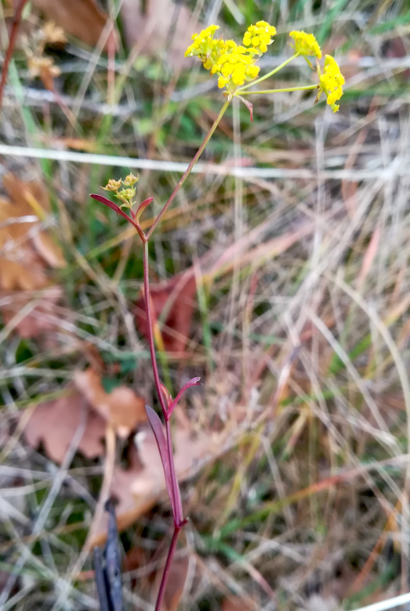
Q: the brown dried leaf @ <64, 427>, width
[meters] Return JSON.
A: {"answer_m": 0.033}
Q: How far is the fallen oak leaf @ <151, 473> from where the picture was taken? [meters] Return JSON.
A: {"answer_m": 0.212}
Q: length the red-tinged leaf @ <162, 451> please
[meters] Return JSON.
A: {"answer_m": 0.027}
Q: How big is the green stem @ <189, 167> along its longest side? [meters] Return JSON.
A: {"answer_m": 0.034}
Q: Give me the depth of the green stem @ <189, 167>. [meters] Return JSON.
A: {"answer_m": 0.108}
